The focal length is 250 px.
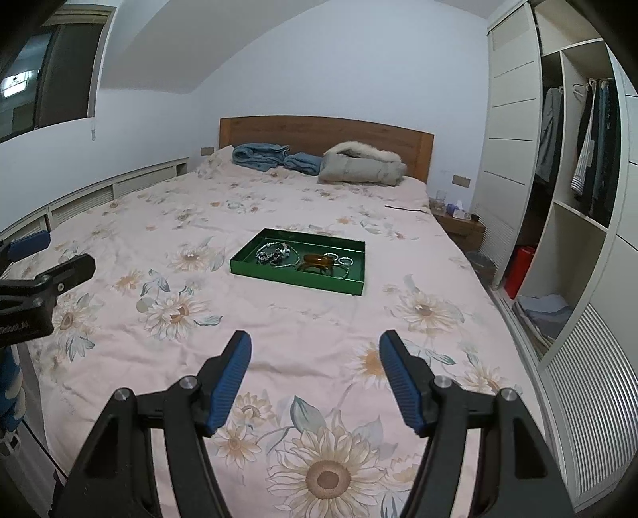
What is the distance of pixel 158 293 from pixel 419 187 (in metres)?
1.58

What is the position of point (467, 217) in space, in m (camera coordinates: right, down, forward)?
(1.160, -0.388, 1.594)

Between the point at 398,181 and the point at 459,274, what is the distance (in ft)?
3.35

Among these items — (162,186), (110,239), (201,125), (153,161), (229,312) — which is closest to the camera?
(229,312)

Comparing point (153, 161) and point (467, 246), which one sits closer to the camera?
point (467, 246)

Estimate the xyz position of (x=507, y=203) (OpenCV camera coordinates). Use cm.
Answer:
(129.1, -43.9, 123.9)

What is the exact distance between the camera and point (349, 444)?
0.24 metres

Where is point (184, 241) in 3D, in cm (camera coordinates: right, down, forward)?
(-39.5, -7.9, 65.9)

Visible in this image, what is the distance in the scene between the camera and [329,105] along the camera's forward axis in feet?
5.50

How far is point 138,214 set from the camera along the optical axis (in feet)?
2.83

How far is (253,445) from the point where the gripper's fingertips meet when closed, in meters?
0.21

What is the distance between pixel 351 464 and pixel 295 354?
18.9 centimetres

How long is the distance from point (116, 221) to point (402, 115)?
6.604 ft

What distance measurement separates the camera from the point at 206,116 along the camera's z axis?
1.89m

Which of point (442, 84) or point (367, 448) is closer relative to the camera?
point (367, 448)

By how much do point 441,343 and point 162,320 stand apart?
50.5 cm

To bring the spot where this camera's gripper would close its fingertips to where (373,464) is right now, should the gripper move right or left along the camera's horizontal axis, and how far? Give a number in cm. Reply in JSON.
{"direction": "right", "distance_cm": 6.6}

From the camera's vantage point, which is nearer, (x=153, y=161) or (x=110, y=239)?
(x=110, y=239)

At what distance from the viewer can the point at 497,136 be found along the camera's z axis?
129.8 cm

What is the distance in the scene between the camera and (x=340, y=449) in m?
0.23

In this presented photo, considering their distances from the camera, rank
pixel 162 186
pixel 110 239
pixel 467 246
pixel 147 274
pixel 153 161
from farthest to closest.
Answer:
pixel 153 161
pixel 467 246
pixel 162 186
pixel 110 239
pixel 147 274

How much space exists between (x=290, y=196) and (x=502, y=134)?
164.5 centimetres

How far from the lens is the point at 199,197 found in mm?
1111

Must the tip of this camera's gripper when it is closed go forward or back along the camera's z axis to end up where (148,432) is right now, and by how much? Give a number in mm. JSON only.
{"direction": "back", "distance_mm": 74}

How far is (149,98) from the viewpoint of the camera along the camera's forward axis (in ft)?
4.46

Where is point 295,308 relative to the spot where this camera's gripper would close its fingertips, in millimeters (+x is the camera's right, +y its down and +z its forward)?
(-40, 40, 325)

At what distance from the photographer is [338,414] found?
0.28 meters
